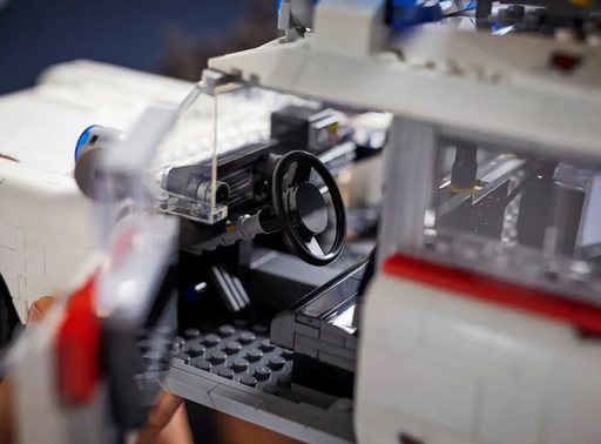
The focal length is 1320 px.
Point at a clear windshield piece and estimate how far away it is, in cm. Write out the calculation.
Pixel: (211, 145)
Edge pixels: (161, 209), (262, 89)
Size in pixels = sqrt((262 - 161)^2 + (209 - 89)^2) = 157 px
Actual size: about 4.3 cm
Depth = focal length * actual size / size in pixels = 1320 * 4.3 / 157 = 36.2 cm
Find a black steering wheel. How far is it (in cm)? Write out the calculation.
Pixel: (309, 207)
Edge pixels: (291, 152), (326, 263)
Size in pixels = sqrt((326 - 291)^2 + (263 - 152)^2) = 116 px
Actual size: about 3.2 cm
Depth = focal length * actual size / size in pixels = 1320 * 3.2 / 116 = 36.4 cm
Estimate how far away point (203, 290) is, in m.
0.389
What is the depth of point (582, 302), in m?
0.289
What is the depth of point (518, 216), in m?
0.374
